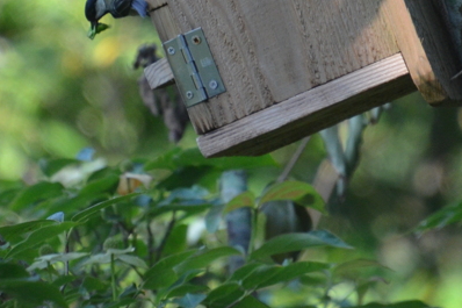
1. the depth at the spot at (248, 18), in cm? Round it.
136
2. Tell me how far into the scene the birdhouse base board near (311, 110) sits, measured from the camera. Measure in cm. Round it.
132
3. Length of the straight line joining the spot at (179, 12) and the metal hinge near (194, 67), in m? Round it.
0.05
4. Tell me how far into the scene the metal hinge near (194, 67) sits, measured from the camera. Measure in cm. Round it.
135
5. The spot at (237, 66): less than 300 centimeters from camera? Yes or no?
yes
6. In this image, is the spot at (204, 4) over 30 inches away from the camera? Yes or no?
yes
